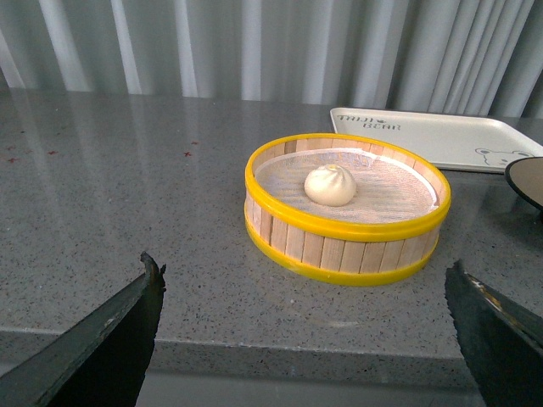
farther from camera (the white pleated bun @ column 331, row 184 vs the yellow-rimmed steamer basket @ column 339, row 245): The white pleated bun
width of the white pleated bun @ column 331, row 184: 5.8 centimetres
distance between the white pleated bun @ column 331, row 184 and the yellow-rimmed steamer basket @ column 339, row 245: 9.4 centimetres
